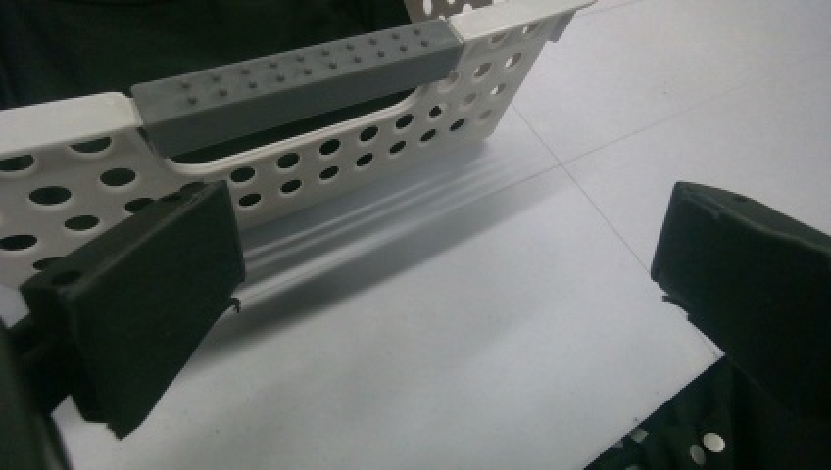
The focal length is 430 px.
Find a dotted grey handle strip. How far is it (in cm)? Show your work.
Location: (294, 83)
Opposite edges: (144, 122), (462, 52)
Span in the image = sqrt((462 - 144)^2 + (122 - 52)^2) = 326 px
Real span ≈ 7.8 cm
Distance from the camera = focal length * real span / span in the image = 430 * 7.8 / 326 = 10.3 cm
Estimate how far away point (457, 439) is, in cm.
14.4
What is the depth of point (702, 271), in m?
0.08
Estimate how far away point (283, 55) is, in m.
0.10
